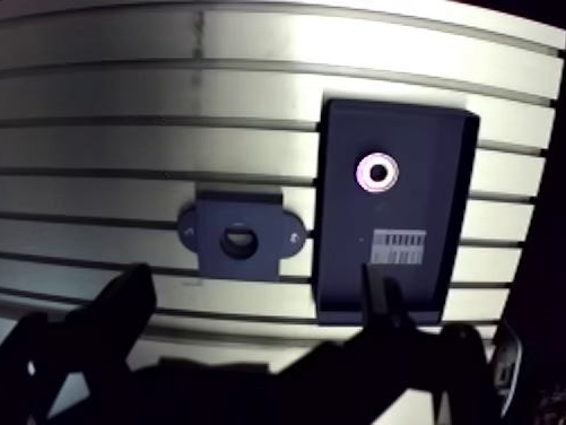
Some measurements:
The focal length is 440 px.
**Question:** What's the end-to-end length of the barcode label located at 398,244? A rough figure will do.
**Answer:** My estimate is 49 mm.

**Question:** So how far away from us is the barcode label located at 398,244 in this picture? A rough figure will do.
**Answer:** Around 405 mm.

